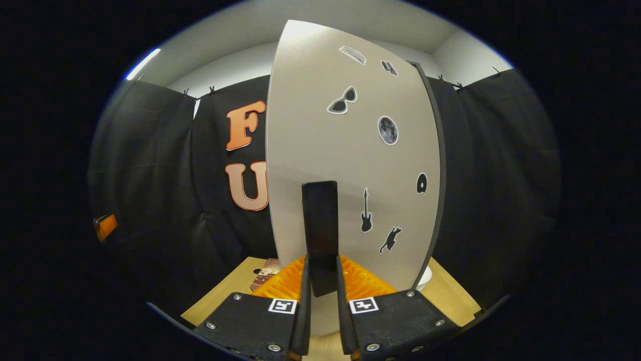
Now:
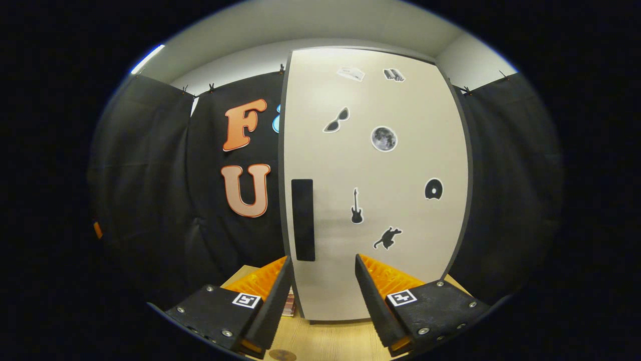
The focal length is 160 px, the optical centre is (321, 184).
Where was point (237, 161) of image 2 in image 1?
[240, 159]
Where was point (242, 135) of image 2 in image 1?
[243, 135]
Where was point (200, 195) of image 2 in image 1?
[205, 192]
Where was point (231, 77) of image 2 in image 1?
[230, 79]
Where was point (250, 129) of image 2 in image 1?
[251, 130]
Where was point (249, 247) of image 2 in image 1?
[252, 239]
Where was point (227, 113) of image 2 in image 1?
[229, 115]
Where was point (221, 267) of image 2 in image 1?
[227, 260]
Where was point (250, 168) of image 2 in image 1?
[252, 166]
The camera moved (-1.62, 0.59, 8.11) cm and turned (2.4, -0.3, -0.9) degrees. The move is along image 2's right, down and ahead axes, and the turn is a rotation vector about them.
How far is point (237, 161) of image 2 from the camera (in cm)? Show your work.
Same point in image 1: (240, 159)
Lens distortion: too large to triangulate
Depth ≈ 72.5 cm
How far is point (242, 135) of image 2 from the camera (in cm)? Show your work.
Same point in image 1: (243, 135)
Lens distortion: too large to triangulate
Depth ≈ 72.0 cm
